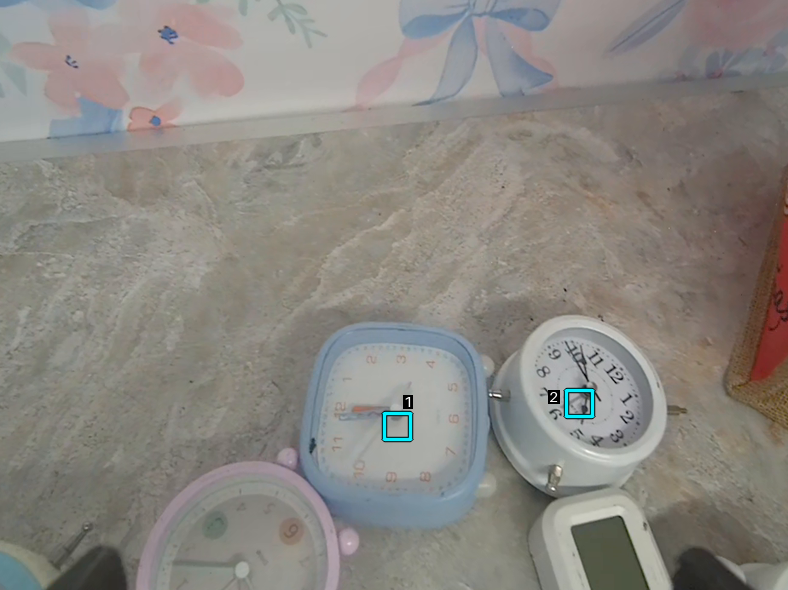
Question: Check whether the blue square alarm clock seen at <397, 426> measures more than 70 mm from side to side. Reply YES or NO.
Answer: YES

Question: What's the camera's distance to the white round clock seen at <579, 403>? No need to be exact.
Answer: 304 mm

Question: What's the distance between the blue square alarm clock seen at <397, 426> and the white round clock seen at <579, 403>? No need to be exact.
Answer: 98 mm

